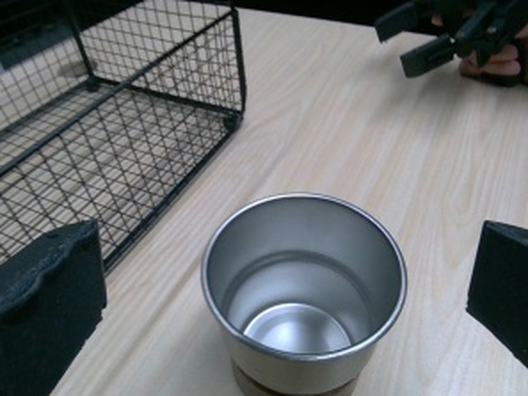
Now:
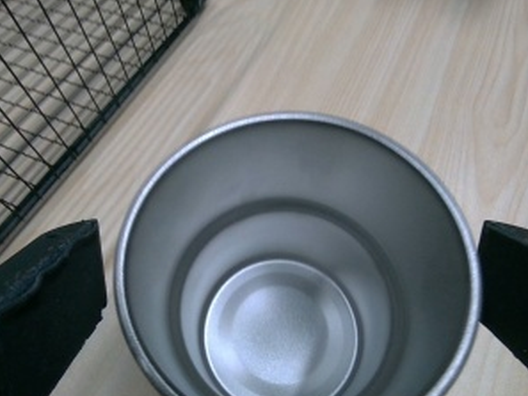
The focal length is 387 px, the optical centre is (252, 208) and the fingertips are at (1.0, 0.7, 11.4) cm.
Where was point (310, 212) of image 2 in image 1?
[316, 261]
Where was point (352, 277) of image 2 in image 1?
[345, 312]
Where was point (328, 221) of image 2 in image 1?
[327, 267]
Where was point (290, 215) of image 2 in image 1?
[303, 264]
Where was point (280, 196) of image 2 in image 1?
[295, 249]
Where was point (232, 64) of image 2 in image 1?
[260, 166]
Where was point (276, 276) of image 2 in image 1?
[292, 315]
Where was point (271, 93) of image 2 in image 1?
[289, 186]
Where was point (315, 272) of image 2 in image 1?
[320, 312]
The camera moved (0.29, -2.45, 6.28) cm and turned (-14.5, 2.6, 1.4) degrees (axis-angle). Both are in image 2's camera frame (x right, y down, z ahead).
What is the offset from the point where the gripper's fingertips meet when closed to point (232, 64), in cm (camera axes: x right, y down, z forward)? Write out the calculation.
Same point in image 1: (260, 166)
Lens distortion: small
Corrected for the turn = (260, 166) rotated by (14.5, -2.6, -1.4) degrees = (240, 62)
Disparity in x = 240 - 232 = 8 px, too small to triangulate
Depth by eye: about 23.9 cm
Right of the camera = (x - centre x) * depth / focal length = (232 - 252) * 23.9 / 387 = -1.2 cm
Down from the camera = (y - centre y) * depth / focal length = (64 - 208) * 23.9 / 387 = -8.9 cm
From the fingertips = (right, down, depth) - fingertips = (-1.2, -8.9, 23.9) - (1.0, 0.7, 11.4) = (-2.2, -9.6, 12.5) cm
Between the fingers? no
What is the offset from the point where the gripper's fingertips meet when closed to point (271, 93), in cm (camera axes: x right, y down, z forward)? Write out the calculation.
Same point in image 1: (289, 186)
Lens distortion: small
Corrected for the turn = (289, 186) rotated by (14.5, -2.6, -1.4) degrees = (271, 84)
Disparity in y = 84 - 93 = -9 px, too small to triangulate
Depth by eye: about 22.6 cm
Right of the camera = (x - centre x) * depth / focal length = (271 - 252) * 22.6 / 387 = 1.1 cm
Down from the camera = (y - centre y) * depth / focal length = (93 - 208) * 22.6 / 387 = -6.7 cm
From the fingertips = (right, down, depth) - fingertips = (1.1, -6.7, 22.6) - (1.0, 0.7, 11.4) = (0.1, -7.4, 11.2) cm
Between the fingers? no
